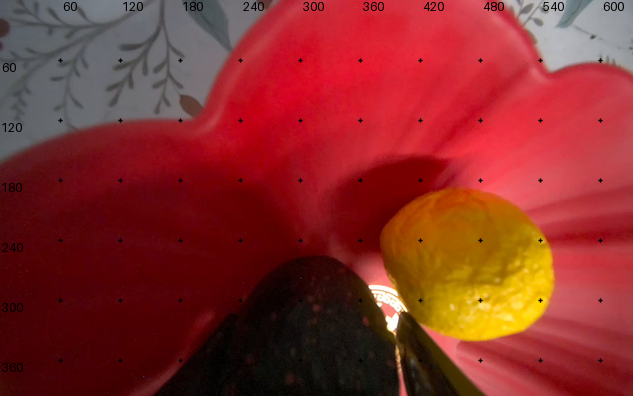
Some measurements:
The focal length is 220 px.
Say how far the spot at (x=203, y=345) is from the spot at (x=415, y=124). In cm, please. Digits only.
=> 10.0
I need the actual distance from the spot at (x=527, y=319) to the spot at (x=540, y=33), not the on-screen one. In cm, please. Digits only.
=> 13.7
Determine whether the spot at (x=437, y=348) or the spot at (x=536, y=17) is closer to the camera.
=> spot at (x=437, y=348)
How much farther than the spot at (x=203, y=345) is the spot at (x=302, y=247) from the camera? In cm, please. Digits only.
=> 2.6
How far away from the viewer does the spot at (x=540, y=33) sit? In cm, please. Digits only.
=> 11.6
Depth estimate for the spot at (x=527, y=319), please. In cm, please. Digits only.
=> 6.3
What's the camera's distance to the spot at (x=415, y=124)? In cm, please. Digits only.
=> 7.5
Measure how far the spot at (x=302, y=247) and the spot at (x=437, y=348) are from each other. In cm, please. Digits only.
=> 5.9
